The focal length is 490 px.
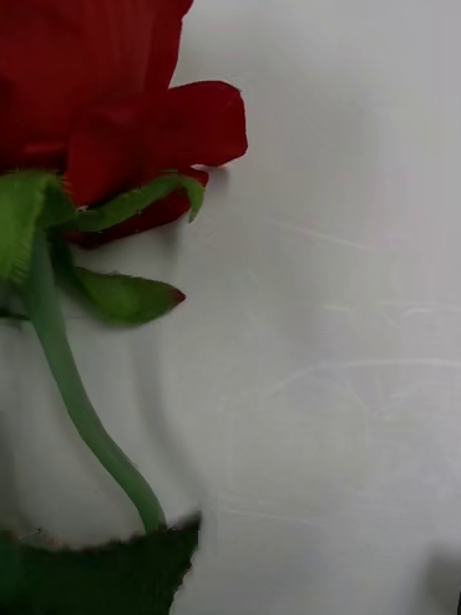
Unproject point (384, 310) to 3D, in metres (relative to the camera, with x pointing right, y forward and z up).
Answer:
(0.035, 0.111, -0.001)

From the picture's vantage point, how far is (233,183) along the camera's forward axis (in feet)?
0.382

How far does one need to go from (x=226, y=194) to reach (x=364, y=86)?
0.043 metres

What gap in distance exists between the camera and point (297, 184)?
11.6 centimetres

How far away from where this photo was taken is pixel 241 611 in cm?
10.2

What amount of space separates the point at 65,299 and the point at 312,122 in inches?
2.81

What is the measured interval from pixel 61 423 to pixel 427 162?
0.341ft

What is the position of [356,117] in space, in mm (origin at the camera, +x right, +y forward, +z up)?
(30, 118, 45)

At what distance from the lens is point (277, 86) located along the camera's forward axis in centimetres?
12.0

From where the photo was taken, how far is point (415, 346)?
0.360 ft

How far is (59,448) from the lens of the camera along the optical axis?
4.24 inches

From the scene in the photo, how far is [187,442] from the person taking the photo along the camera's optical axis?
10.7cm

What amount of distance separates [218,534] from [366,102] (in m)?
0.106

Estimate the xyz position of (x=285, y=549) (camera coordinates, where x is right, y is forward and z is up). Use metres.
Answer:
(0.012, 0.103, -0.053)

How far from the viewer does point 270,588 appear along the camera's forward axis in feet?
0.336

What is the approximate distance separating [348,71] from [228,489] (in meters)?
0.102

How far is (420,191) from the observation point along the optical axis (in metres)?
0.115
